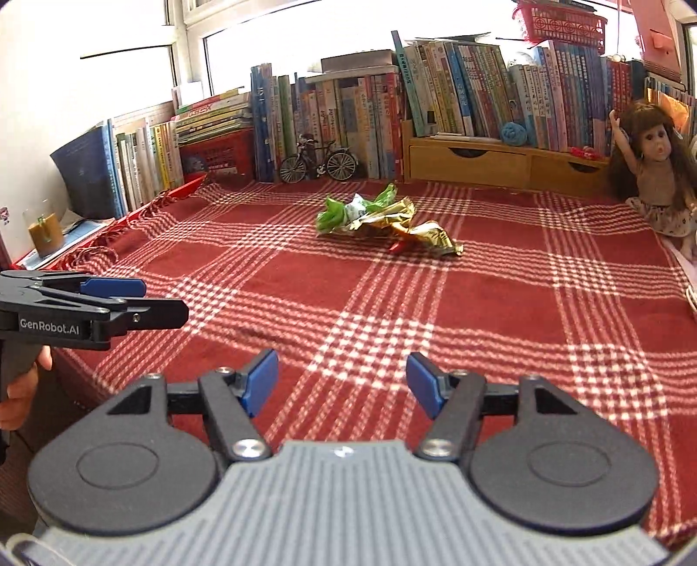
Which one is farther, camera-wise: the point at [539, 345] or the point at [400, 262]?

the point at [400, 262]

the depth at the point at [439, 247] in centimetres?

about 35.3cm

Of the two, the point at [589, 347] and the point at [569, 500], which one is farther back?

the point at [589, 347]

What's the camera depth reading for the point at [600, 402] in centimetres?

about 16.5cm

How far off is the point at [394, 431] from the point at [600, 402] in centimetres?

about 15.4cm

